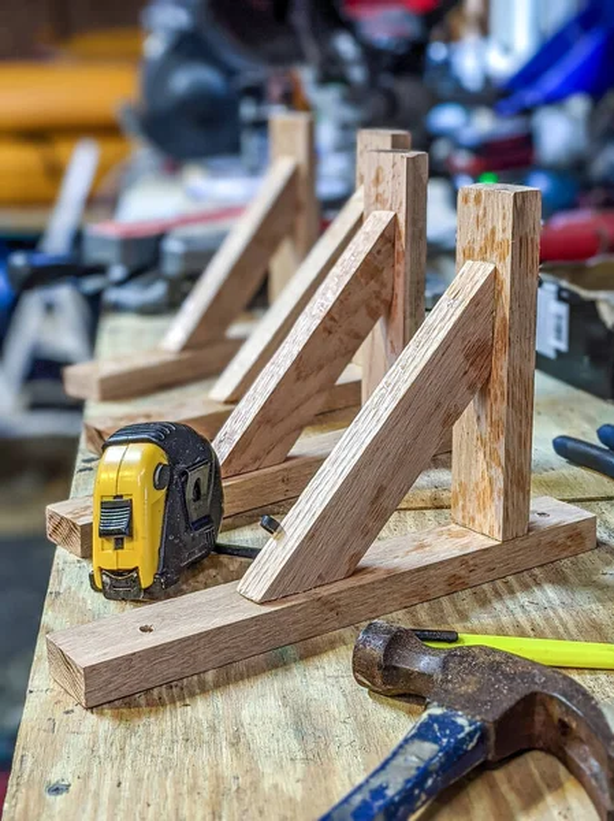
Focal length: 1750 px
object length the wooden shelf bracket seen at (x=376, y=475) (inches) = 11.6
the diagonal wooden brace seen at (x=384, y=446)_width (inches) = 1.4
lens-to-diagonal wooden brace seen at (x=384, y=446) distance (inches) = 29.6
max dimension of the vertical wooden post seen at (x=512, y=363) (inches) = 6.1
